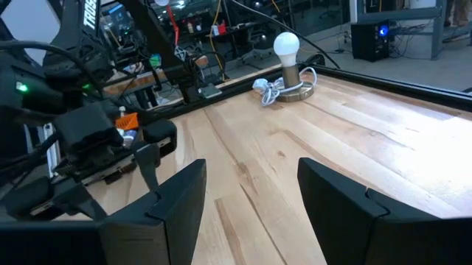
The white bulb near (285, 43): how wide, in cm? About 5.6 centimeters across.
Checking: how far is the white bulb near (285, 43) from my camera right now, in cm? 57.5 centimeters from the camera.
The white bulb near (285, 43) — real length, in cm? It's about 8.0 centimeters long.
